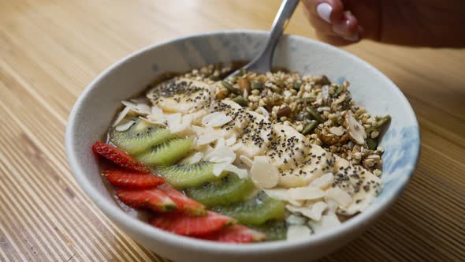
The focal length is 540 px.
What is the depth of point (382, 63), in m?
0.38
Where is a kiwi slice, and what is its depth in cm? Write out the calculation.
Location: (254, 209)
Edge pixels: (213, 210), (284, 207)
Apparent size = √((284 − 213)² + (210 − 207)²) = 71 px
Physical size ≈ 3.2 cm
Distance = focal length × physical size ÷ apparent size = 540 × 3.2 ÷ 71 = 24.3 cm
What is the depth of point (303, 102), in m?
0.31
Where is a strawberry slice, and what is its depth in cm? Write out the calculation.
Location: (191, 223)
Edge pixels: (150, 223), (235, 222)
Apparent size = √((235 − 150)² + (223 − 222)²) = 85 px
Physical size ≈ 3.6 cm
Distance = focal length × physical size ÷ apparent size = 540 × 3.6 ÷ 85 = 22.9 cm
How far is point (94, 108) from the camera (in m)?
0.29
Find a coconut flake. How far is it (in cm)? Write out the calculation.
Location: (305, 193)
Edge pixels: (286, 193), (324, 193)
Apparent size = 324 − 286 = 38 px
Physical size ≈ 1.7 cm
Distance = focal length × physical size ÷ apparent size = 540 × 1.7 ÷ 38 = 24.2 cm
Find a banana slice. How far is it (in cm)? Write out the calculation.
Location: (181, 95)
Edge pixels: (146, 96), (211, 95)
Apparent size = √((211 − 146)² + (96 − 95)²) = 65 px
Physical size ≈ 3.8 cm
Distance = focal length × physical size ÷ apparent size = 540 × 3.8 ÷ 65 = 31.6 cm
